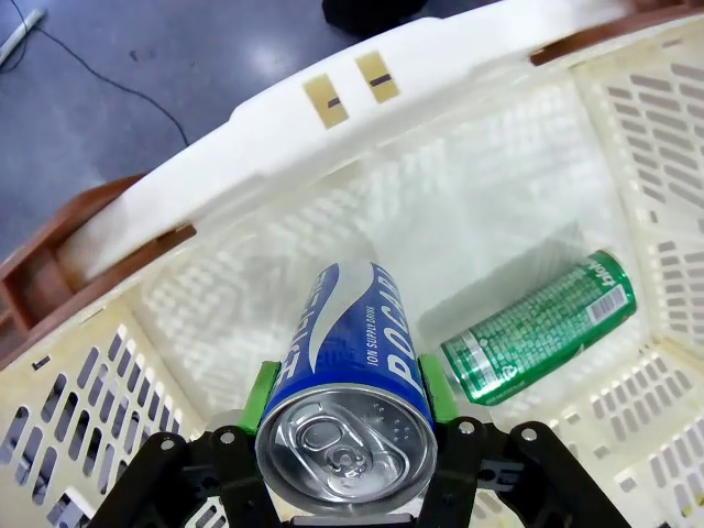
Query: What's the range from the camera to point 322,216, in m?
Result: roughly 0.242 m
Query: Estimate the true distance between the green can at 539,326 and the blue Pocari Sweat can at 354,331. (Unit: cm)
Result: roughly 14.1 cm
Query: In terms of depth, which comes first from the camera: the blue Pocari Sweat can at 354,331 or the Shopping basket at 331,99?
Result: the Shopping basket
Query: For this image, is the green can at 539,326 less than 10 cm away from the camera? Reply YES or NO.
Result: NO
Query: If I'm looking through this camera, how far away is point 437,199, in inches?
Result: roughly 9.5 in
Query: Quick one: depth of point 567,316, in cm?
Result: roughly 21.2 cm
